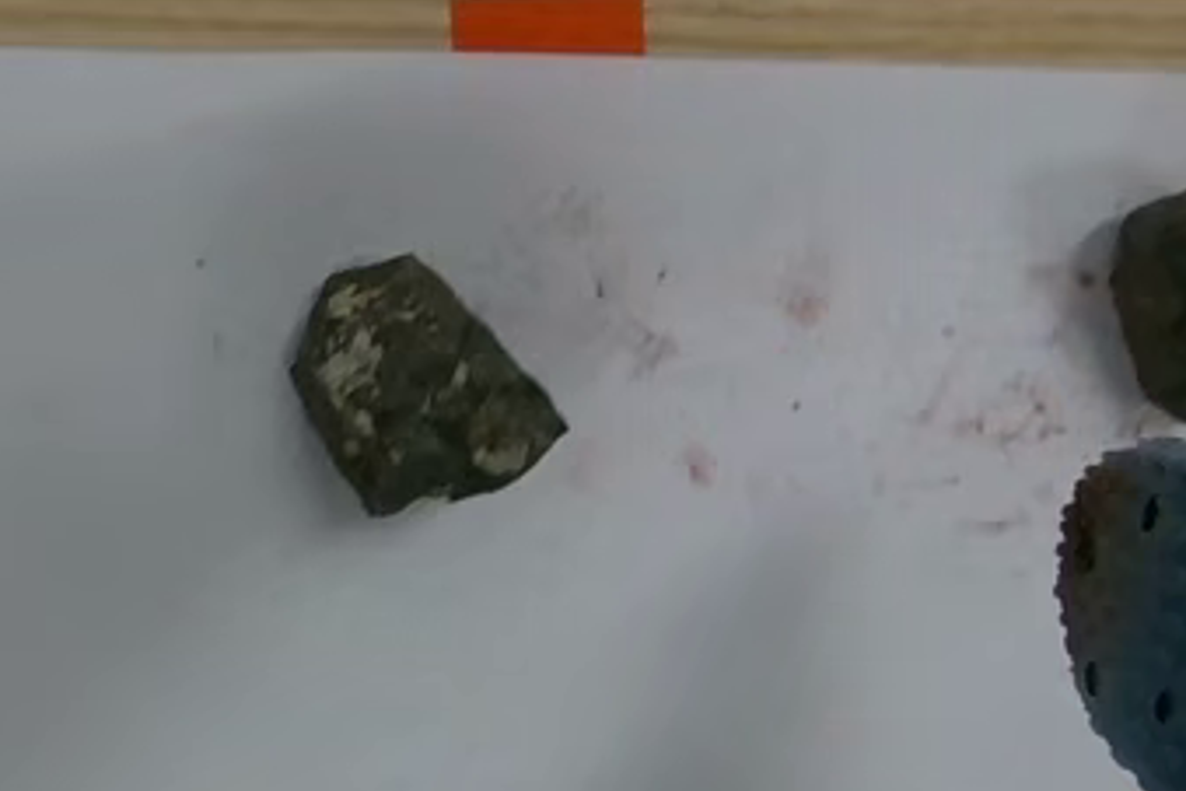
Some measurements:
For a two-finger grasp, how wide is the dark rough mineral located at 425,411? Round it. 0.02 meters.
The dark rough mineral located at 425,411 is how far from the camera? Round it. 0.13 meters.
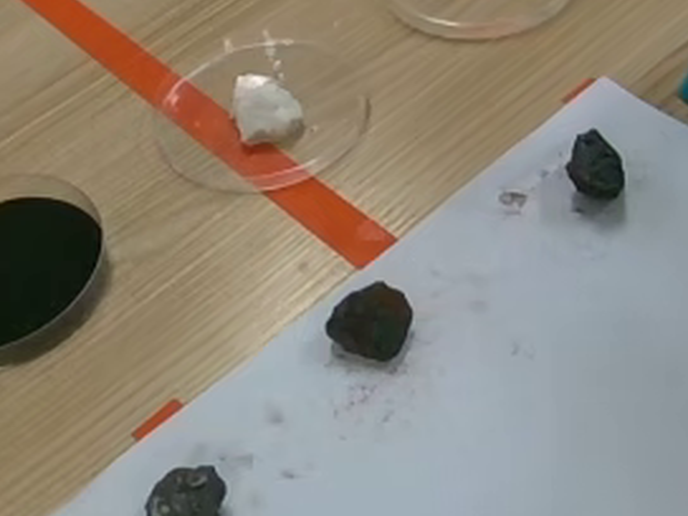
The dark rough mineral located at 368,325 is how far from the camera? Round it. 0.33 meters.
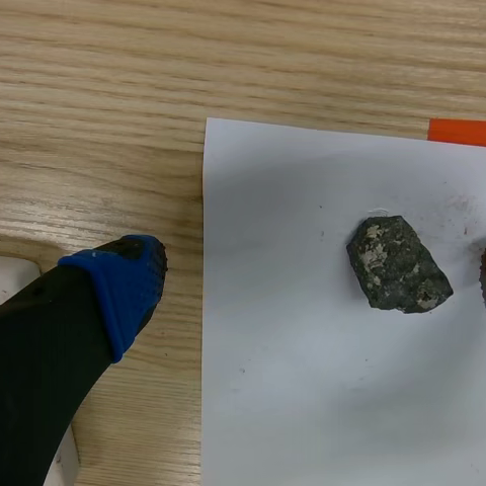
The dark rough mineral is how far from the camera? Round it. 0.10 meters.
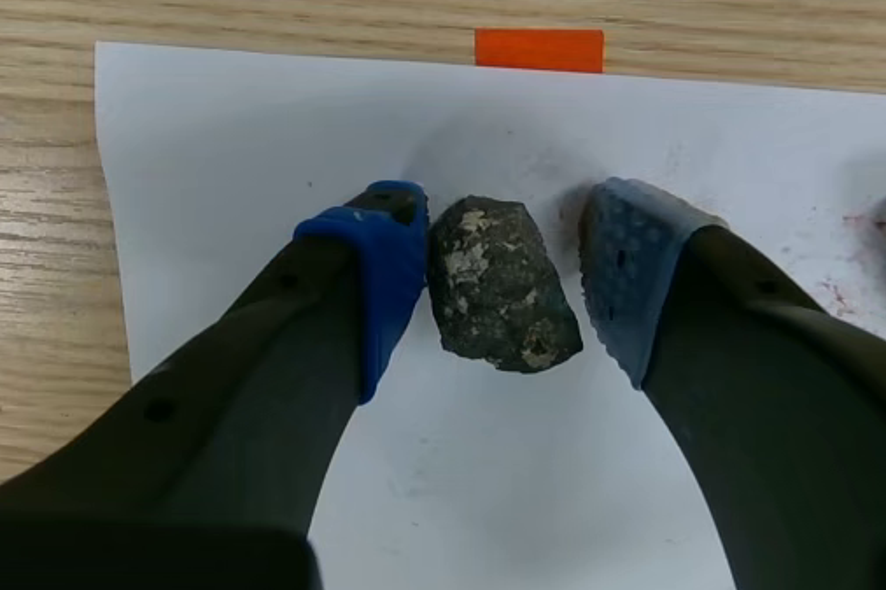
The dark rough mineral located at 501,312 is how far from the camera? Round it. 0.12 meters.
